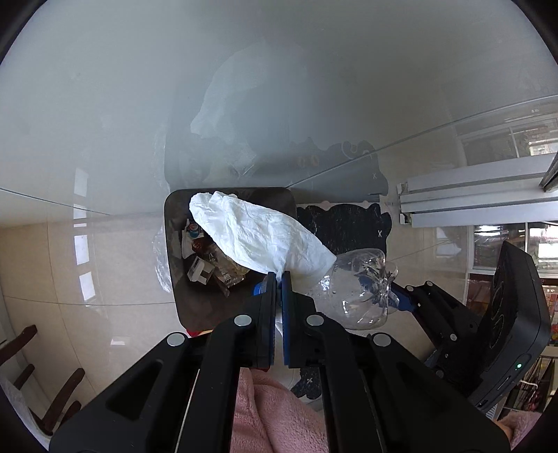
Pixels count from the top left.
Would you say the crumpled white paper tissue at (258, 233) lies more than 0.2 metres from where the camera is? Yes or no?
no

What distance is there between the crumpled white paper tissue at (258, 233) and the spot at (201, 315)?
I get 0.229 metres.

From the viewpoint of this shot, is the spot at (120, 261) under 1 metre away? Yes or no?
yes

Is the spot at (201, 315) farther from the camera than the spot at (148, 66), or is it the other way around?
the spot at (201, 315)

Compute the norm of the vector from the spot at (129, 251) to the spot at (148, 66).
About 0.632 metres apart.

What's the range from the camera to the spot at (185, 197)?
Close to 0.269 metres.

